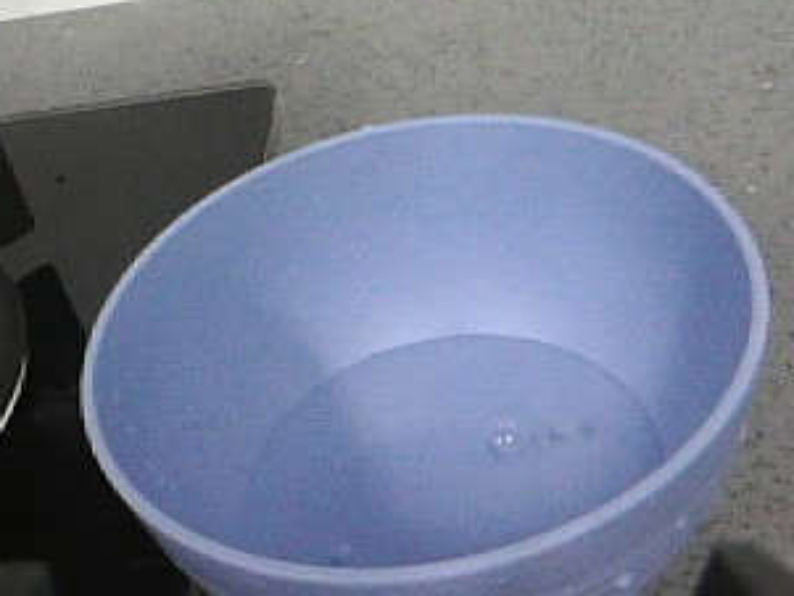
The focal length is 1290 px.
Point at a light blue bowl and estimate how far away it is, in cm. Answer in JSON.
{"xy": [420, 386], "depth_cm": 35.0}
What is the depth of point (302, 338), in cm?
35.1
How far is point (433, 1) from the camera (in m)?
0.544
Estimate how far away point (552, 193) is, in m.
0.333
